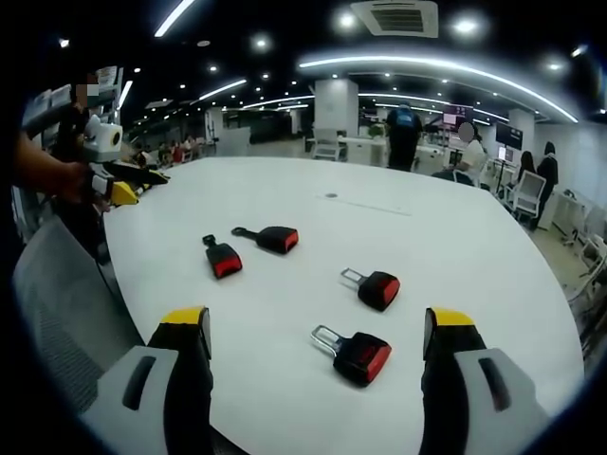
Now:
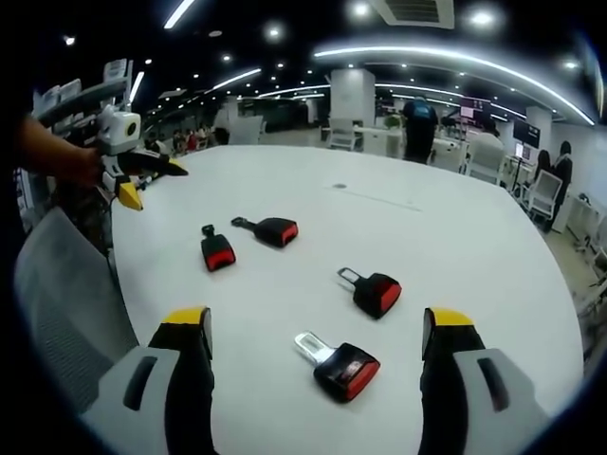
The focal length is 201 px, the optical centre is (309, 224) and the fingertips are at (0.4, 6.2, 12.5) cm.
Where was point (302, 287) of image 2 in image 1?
[308, 288]
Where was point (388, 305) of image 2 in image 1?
[390, 298]
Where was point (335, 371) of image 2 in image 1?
[353, 356]
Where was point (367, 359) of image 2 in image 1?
[380, 344]
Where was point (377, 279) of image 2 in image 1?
[378, 276]
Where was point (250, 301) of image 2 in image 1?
[261, 304]
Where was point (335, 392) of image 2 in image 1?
[353, 377]
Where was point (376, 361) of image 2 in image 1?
[388, 345]
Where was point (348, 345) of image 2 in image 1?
[361, 334]
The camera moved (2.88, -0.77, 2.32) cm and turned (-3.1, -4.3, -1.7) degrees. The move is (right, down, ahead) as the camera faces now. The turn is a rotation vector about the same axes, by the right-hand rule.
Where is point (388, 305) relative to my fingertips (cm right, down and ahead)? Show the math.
Same point in image 1: (390, 298)
Lens distortion: significant, but it mostly cancels in the depth
Without the rotation = (390, 298) rotated by (3.1, 4.3, 1.7) degrees = (404, 291)
Disparity in x = 404 - 388 = 16 px
Pixels from centre = 404 - 309 = 95 px
Depth = (focal length * move right - pixels from centre * move ahead) / disparity = (201 * 2.88 - 95 * 2.32) / 16 = (578.88 - 220.4) / 16 = 358.48 / 16 = 22.4 cm
Right of the camera ≈ 9.8 cm
Down from the camera ≈ 10.1 cm
Offset = (right, down, depth) - fingertips = (9.8, 10.1, 22.4) - (0.4, 6.2, 12.5) = (9.4, 3.9, 9.9) cm
Would the fingertips close on that exact spot? no
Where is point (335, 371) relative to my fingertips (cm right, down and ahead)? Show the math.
Same point in image 1: (353, 356)
Lens distortion: too large to triangulate
Depth by eye ≈ 14.4 cm
Right of the camera ≈ 2.3 cm
Down from the camera ≈ 13.1 cm
Offset = (right, down, depth) - fingertips = (2.3, 13.1, 14.4) - (0.4, 6.2, 12.5) = (1.9, 6.9, 1.9) cm
Would the fingertips close on that exact spot? no
